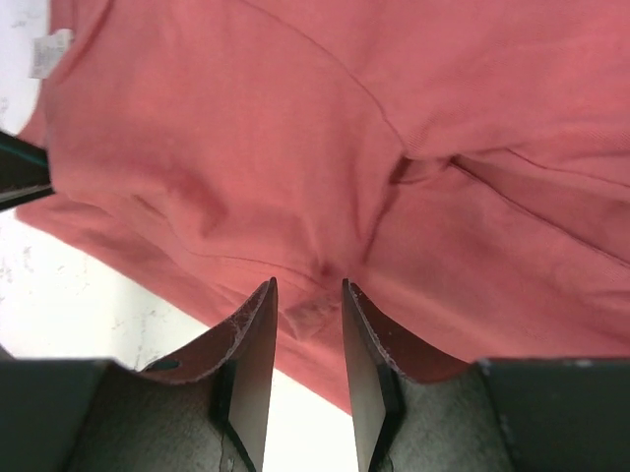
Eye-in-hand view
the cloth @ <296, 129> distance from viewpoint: 17.6 centimetres.
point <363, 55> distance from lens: 15.1 centimetres.
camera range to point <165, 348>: 23.3 centimetres.
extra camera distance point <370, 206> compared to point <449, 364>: 8.8 centimetres.
